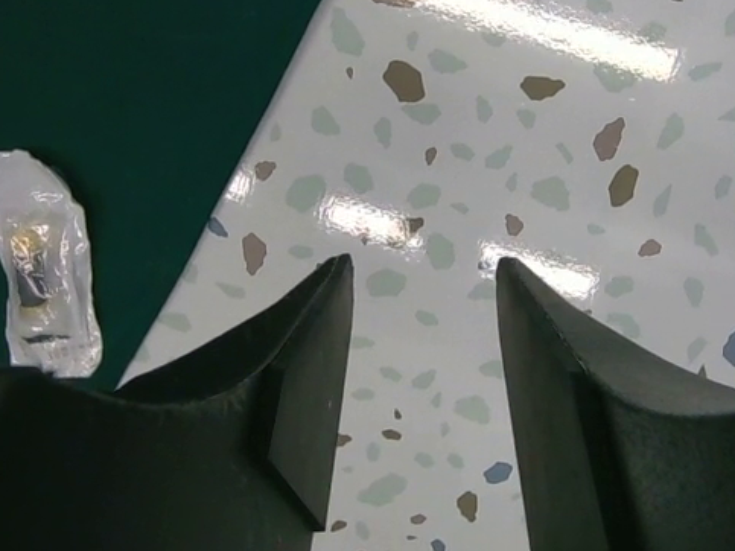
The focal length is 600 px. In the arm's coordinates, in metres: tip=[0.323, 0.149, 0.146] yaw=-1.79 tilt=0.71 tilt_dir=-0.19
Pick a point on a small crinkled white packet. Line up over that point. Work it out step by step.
Small crinkled white packet: at (32, 216)
Spot straight below the gripper: (434, 189)
Offset right in the image ≈ -0.190 m
Offset up in the image ≈ -0.013 m
Image right, in the arm's axes = (cos(yaw), sin(yaw)) = (cos(-1.79), sin(-1.79)) = (-0.217, -0.976)
Image up, in the arm's axes = (-sin(yaw), cos(yaw)) = (0.976, -0.217)
Move = offset right · image right + offset up · image up = -0.190 · (-0.217, -0.976) + (-0.013) · (0.976, -0.217) = (0.029, 0.188) m
Target = tip + move = (0.323, 0.149) + (0.029, 0.188) = (0.352, 0.337) m
Length of the move = √(0.029² + 0.188²) = 0.190 m
Already lined up (within 0.02 m)? 0.190 ≥ 0.02, so no
